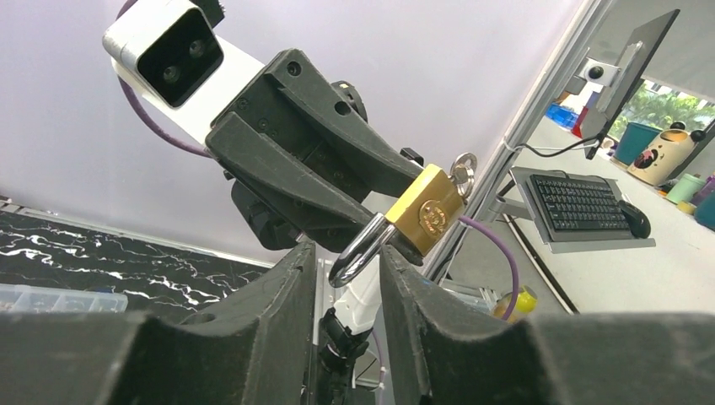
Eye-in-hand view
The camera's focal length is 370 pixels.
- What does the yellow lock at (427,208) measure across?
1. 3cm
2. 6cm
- 1
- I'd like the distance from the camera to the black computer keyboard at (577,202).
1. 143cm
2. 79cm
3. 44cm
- 2
